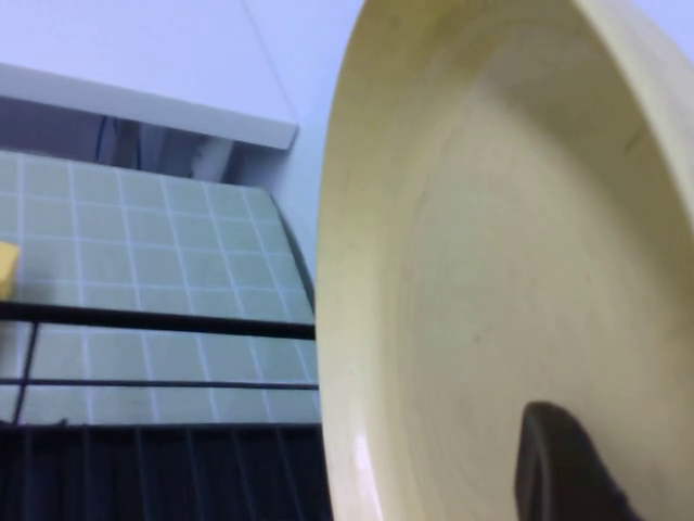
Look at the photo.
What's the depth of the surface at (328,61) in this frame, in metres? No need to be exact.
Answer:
roughly 0.62 metres
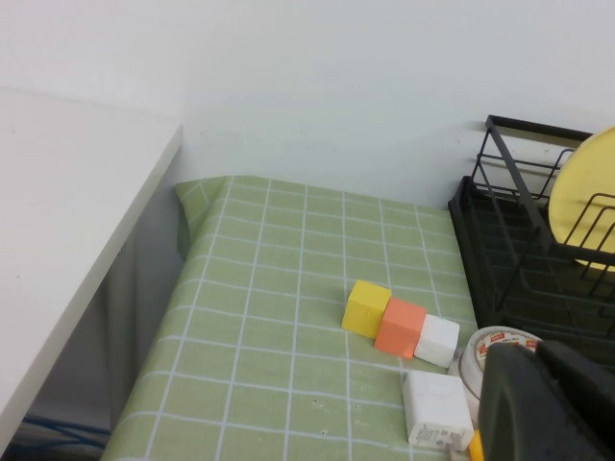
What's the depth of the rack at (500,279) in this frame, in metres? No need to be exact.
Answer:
roughly 0.63 metres
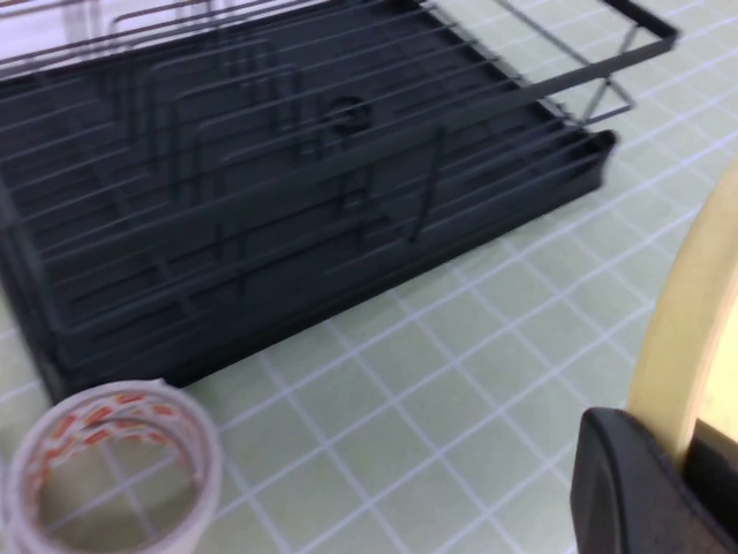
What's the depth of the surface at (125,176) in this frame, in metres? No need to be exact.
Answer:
roughly 0.48 metres
